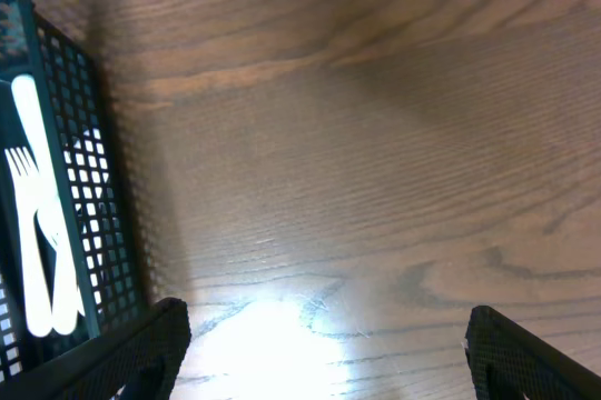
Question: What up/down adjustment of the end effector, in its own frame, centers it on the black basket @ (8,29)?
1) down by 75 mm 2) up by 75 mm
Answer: 2

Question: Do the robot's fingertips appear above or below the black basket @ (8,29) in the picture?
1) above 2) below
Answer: 2

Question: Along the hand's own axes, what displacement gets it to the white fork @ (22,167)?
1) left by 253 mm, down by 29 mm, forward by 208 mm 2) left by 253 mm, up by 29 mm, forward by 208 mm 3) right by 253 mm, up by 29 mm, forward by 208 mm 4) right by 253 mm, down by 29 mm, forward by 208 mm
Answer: 1

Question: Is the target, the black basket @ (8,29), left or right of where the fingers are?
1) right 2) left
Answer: 2

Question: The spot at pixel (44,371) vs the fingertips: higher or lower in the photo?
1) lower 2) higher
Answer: 1

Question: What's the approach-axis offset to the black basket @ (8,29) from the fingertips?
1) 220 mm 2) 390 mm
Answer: 1

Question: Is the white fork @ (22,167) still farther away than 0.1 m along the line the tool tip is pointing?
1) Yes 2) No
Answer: 1

